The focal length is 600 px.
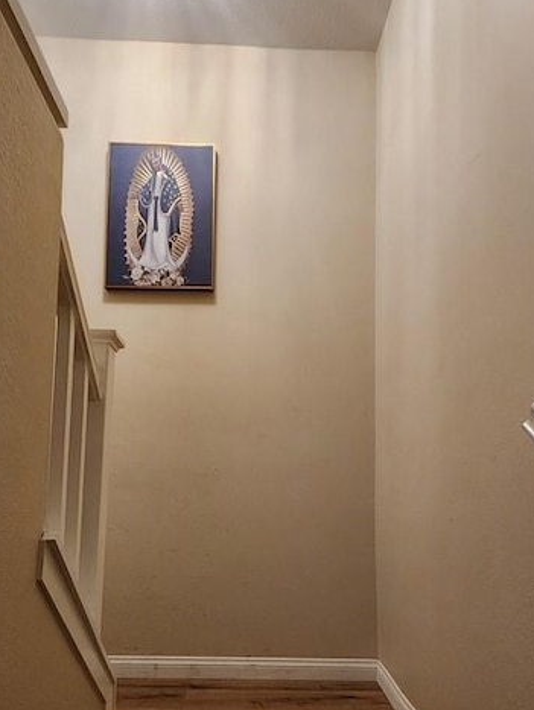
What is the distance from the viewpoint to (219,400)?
2932mm

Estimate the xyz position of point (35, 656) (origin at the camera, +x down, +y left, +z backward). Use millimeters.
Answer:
(595, 458, -1095)

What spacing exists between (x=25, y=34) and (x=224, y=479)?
80.4 inches

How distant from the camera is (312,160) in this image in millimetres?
3206

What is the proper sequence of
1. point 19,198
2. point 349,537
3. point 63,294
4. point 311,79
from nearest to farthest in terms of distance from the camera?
point 19,198 < point 63,294 < point 349,537 < point 311,79

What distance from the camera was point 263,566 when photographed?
8.98 feet

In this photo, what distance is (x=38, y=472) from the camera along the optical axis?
3.91ft

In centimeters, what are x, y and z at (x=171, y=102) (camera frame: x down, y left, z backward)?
(-123, 48, -322)

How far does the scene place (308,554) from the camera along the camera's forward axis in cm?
275

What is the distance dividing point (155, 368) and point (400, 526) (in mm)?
1382

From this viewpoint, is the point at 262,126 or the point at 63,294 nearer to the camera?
the point at 63,294

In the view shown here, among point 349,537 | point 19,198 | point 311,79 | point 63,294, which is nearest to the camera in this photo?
point 19,198

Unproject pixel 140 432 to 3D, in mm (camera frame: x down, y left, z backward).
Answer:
(390, 618, -2885)

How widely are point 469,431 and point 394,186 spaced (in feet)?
4.63

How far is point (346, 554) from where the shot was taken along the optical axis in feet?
9.05

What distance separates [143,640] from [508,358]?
2.06m

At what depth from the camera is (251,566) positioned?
2.74 m

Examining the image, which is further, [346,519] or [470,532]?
[346,519]

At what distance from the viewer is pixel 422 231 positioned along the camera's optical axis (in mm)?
2352

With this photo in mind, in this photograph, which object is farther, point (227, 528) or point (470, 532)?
point (227, 528)

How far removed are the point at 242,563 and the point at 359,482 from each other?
69cm

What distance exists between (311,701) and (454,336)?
158 cm

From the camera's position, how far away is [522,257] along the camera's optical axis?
1520 millimetres
